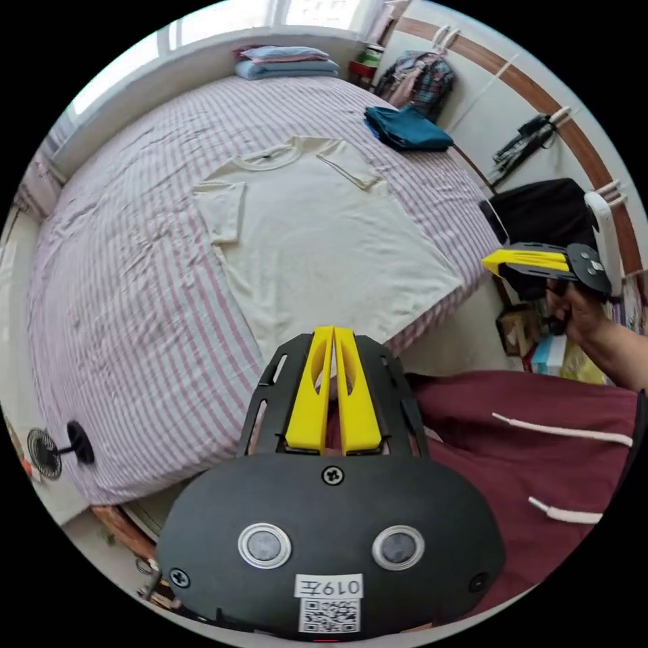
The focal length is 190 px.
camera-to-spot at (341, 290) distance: 42.4 cm
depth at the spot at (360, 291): 43.1 cm
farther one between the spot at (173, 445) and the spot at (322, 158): The spot at (322, 158)
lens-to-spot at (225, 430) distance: 36.0 cm
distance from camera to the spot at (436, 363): 118.9 cm
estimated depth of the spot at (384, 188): 46.5 cm
